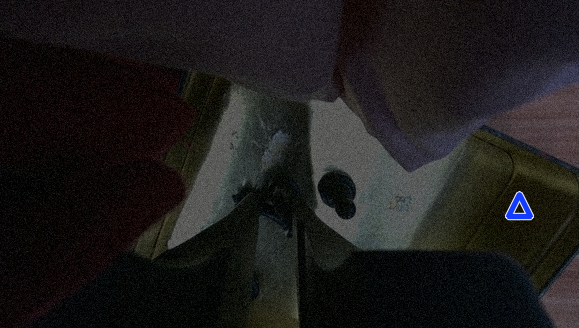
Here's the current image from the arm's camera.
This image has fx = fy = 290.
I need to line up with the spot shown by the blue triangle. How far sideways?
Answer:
Should be 12.6 cm right.
